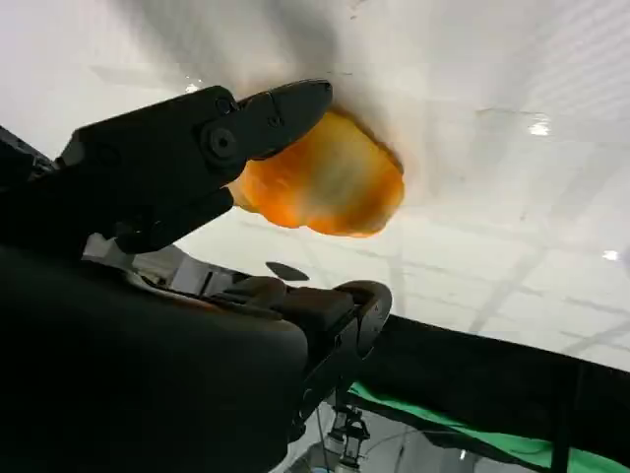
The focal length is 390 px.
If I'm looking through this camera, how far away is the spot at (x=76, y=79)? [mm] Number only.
225

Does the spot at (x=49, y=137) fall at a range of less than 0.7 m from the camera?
Yes

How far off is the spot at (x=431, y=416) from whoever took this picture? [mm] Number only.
724

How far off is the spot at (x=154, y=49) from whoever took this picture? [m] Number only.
0.178

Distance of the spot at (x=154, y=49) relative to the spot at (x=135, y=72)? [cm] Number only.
2.8

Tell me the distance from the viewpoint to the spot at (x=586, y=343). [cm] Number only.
34.4

